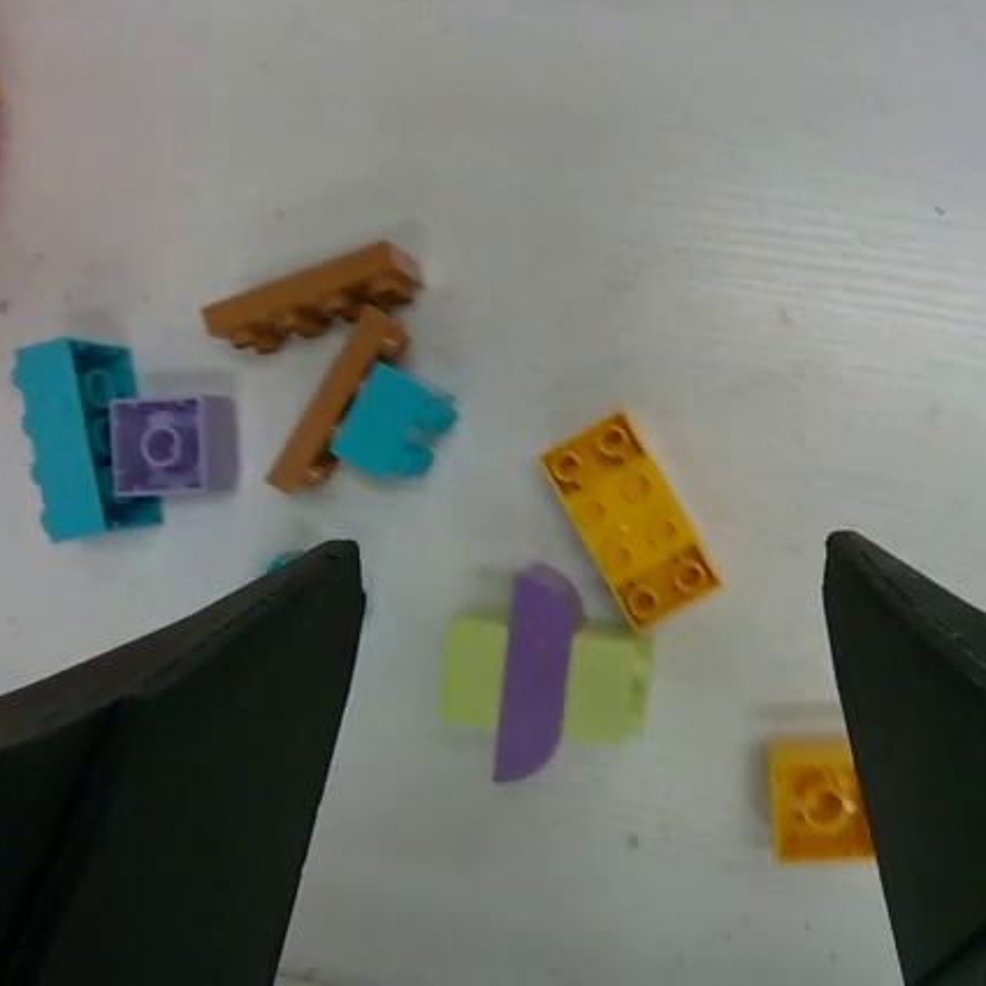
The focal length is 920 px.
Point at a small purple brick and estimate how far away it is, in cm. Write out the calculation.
Location: (172, 441)
Endpoints: (171, 399), (177, 491)
Apparent size = sqrt((177 - 171)^2 + (491 - 399)^2) = 92 px
Actual size ≈ 3.0 cm
Depth = focal length * actual size / apparent size = 920 * 3.0 / 92 = 30.0 cm
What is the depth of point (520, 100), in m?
0.310
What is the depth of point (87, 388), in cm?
29.2
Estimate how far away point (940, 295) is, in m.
0.297
